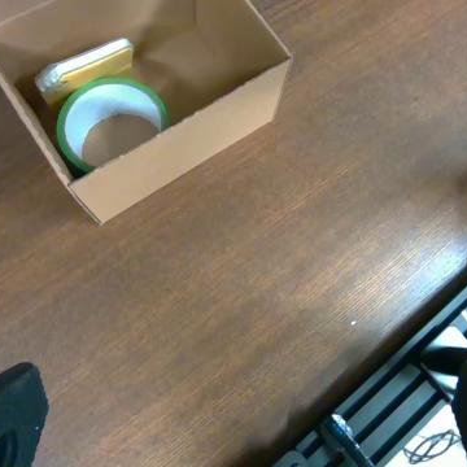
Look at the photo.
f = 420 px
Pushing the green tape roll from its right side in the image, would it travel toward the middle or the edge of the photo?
the edge
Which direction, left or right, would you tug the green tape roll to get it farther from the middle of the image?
left
